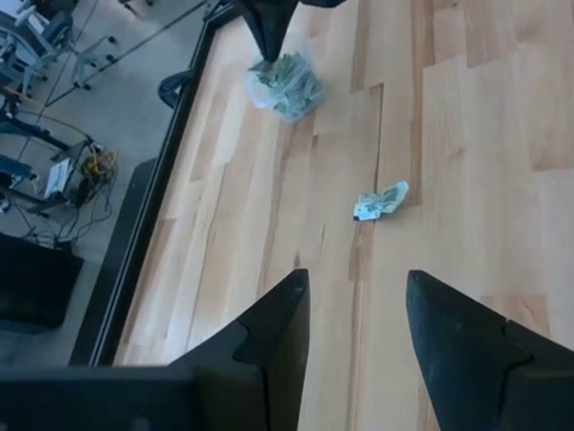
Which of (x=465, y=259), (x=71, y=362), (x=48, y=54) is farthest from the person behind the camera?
(x=48, y=54)

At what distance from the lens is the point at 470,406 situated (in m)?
0.07

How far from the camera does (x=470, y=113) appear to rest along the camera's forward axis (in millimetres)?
327

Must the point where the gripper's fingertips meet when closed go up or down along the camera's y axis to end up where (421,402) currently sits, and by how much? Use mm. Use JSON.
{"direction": "down", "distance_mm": 111}

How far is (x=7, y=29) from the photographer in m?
3.61

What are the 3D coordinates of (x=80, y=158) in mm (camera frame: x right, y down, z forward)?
(-1598, -443, 3177)

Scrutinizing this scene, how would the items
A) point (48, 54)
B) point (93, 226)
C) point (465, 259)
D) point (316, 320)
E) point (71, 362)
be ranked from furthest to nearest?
point (48, 54) → point (93, 226) → point (71, 362) → point (316, 320) → point (465, 259)

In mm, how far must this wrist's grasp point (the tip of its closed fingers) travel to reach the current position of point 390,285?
216

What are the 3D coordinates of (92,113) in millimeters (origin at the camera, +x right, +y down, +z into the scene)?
(-1756, -931, 3699)

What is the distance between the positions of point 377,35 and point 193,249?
1.126 feet

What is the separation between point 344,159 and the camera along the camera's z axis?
0.40 metres

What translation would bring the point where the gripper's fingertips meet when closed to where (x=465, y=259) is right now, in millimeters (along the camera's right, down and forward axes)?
(114, 13, 172)

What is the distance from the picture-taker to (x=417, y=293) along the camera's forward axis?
0.09 m

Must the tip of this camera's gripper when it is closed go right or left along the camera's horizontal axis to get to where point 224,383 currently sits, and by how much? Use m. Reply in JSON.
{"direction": "left", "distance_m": 0.028}

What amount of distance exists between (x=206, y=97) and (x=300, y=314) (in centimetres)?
61.7

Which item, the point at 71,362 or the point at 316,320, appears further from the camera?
the point at 71,362

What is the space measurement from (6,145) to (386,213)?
172.52 inches

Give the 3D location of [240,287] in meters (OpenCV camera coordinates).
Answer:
(-0.048, 0.077, 0.420)

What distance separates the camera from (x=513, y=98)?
306mm

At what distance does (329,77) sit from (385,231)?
9.11 inches

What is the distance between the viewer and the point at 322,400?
309 mm

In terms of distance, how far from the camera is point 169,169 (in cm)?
62.1

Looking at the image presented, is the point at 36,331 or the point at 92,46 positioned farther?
the point at 92,46

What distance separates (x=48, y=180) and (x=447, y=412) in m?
3.78

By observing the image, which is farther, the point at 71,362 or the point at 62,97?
the point at 62,97

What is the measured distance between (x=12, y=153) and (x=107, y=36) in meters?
1.50

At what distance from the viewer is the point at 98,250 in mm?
2576
